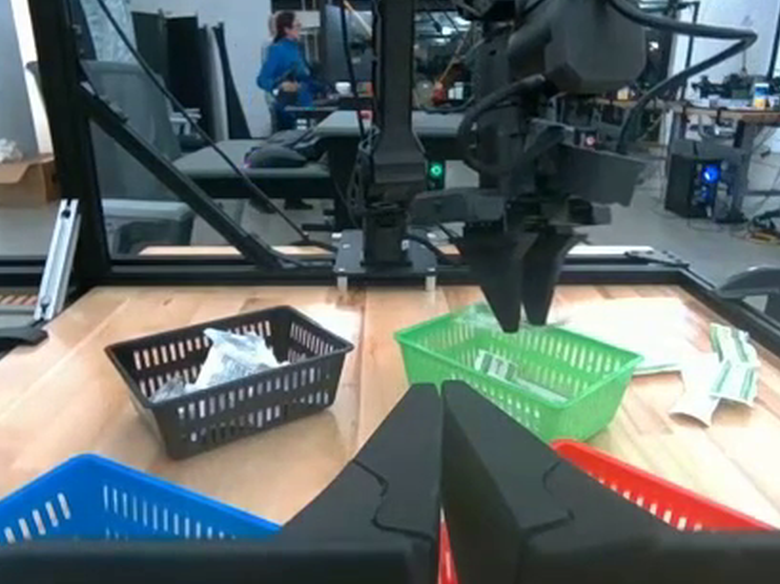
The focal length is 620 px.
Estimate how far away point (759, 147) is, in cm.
381.7
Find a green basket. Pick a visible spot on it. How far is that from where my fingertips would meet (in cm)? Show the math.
Where the fingertips would meet: pixel (447, 406), depth ~ 10.9 cm
Green basket: pixel (569, 363), depth ~ 48.5 cm
Forward = object depth - fingertip depth = 48.5 - 10.9 = 37.6 cm
Right of the fingertips ~ 13.2 cm
Down from the fingertips ~ 3.1 cm
Distance = sqrt(forward**2 + right**2 + down**2) = sqrt(37.6**2 + 13.2**2 + 3.1**2) = 40.0 cm
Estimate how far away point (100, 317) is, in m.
0.670
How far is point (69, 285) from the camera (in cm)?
73.5
